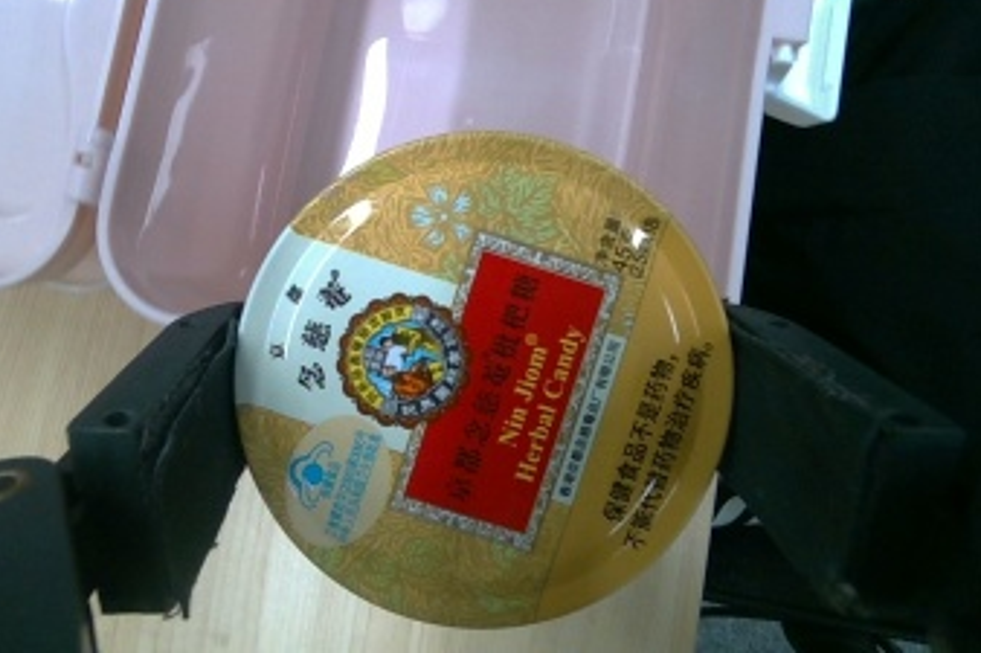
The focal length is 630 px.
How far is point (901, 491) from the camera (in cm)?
6.3
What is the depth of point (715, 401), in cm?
8.4
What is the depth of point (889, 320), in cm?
27.6
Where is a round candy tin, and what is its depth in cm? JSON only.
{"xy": [486, 358], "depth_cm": 8.4}
